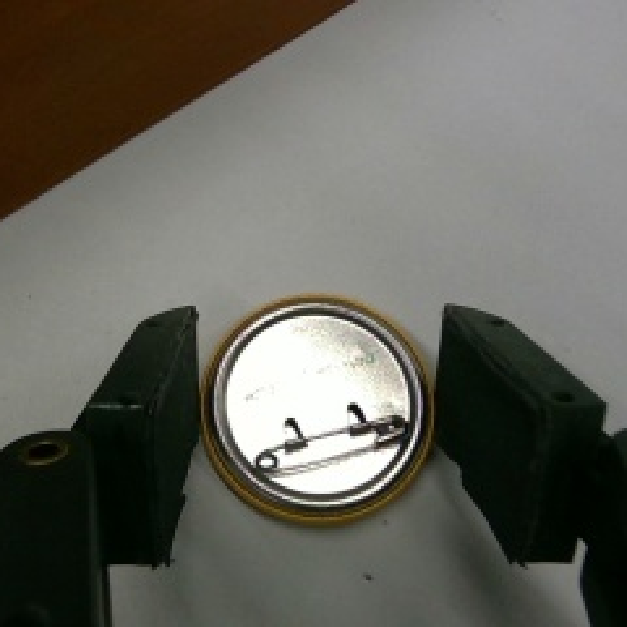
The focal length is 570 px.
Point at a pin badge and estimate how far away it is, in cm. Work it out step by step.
Location: (317, 406)
Edge pixels: (318, 296), (318, 523)
Span in pixels = 523 - 296 = 227 px
Physical span ~ 3.8 cm
Depth = focal length * physical span / span in pixels = 570 * 3.8 / 227 = 9.5 cm
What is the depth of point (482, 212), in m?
0.128
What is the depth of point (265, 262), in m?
0.123
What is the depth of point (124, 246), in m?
0.125
